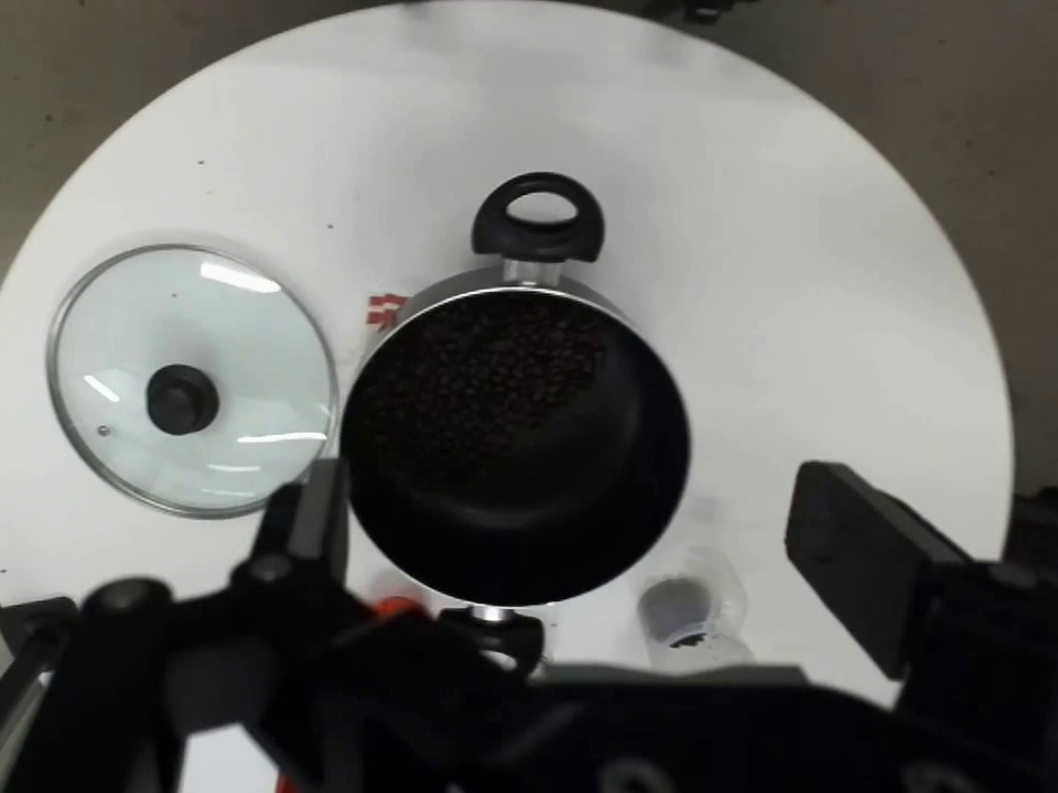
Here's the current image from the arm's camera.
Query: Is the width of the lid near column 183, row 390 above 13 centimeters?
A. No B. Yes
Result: B
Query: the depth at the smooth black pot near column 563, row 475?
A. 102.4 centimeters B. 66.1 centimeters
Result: B
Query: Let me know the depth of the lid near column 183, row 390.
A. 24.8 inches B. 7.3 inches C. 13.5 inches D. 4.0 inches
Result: A
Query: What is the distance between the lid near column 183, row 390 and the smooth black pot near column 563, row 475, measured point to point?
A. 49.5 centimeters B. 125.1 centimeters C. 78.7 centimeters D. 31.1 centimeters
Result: D
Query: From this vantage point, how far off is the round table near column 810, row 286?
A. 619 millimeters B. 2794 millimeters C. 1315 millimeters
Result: A
